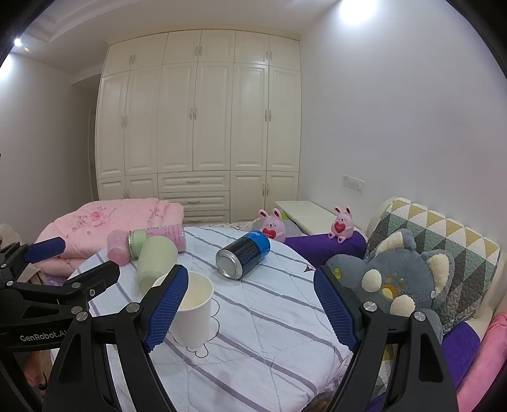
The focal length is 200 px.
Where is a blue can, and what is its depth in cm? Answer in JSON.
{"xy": [240, 256], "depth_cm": 34.4}
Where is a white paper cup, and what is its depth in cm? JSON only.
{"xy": [189, 328], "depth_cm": 18.7}
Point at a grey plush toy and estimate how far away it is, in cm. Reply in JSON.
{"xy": [404, 280], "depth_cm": 48.3}
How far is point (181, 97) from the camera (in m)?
1.652
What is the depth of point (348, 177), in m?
1.332
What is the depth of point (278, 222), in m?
0.762
